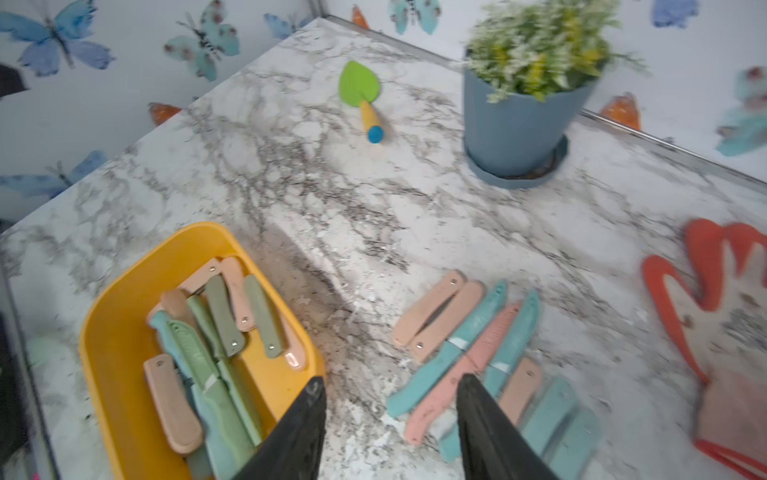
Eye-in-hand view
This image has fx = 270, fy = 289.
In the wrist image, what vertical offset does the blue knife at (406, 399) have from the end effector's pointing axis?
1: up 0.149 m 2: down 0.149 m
2: down 0.149 m
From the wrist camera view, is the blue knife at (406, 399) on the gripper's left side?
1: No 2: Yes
1: No
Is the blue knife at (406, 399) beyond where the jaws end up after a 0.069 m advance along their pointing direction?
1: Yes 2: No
1: Yes
